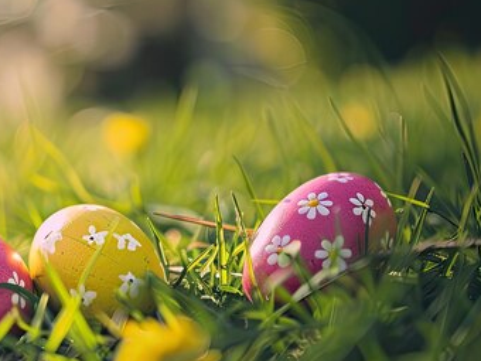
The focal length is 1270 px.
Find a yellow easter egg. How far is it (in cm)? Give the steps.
Location: (95, 258)
Edges: (34, 237), (163, 278)
Apparent size = sqrt((163 - 34)^2 + (278 - 237)^2) = 135 px
Physical size: about 5.2 cm
Distance = focal length * physical size / apparent size = 1270 * 5.2 / 135 = 48.9 cm
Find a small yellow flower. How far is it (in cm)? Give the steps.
Location: (164, 348)
Edges: (116, 351), (217, 350)
Apparent size = sqrt((217 - 116)^2 + (351 - 350)^2) = 101 px
Physical size: about 3.0 cm
Distance = focal length * physical size / apparent size = 1270 * 3.0 / 101 = 37.7 cm
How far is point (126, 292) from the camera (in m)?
0.474
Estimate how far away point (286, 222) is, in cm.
48.0
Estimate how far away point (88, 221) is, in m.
0.499
